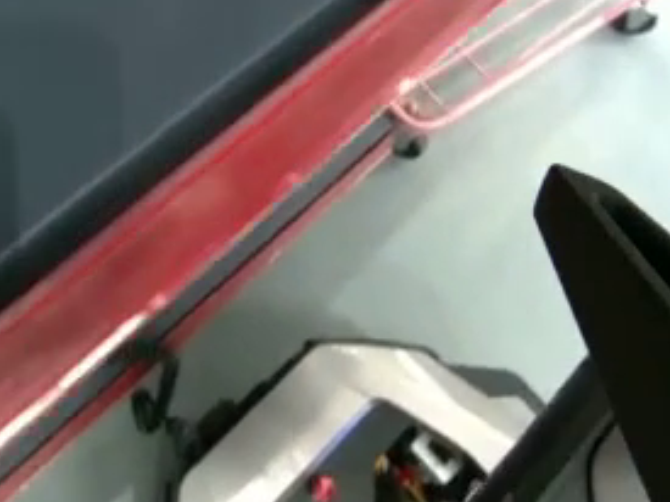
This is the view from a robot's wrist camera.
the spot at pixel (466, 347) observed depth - 1.32 metres
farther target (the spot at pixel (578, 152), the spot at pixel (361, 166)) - the spot at pixel (578, 152)
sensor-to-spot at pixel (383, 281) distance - 1.28 metres
